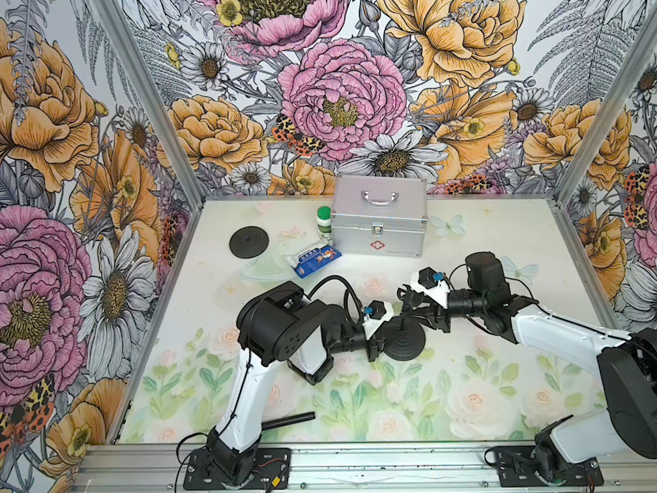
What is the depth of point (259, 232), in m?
1.132
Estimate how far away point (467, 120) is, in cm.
105.8
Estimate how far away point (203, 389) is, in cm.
86.0
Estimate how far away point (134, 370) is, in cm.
93.1
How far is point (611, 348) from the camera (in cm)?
47.9
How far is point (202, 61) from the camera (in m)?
0.930
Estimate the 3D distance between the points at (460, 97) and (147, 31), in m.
0.770
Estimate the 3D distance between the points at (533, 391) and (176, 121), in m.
1.132
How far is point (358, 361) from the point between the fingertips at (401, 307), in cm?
18.1
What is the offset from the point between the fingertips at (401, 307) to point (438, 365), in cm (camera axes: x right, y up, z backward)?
9.1, -14.7, -5.7
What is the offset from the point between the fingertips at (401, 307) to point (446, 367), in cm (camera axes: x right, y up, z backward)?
10.7, -15.0, -5.2
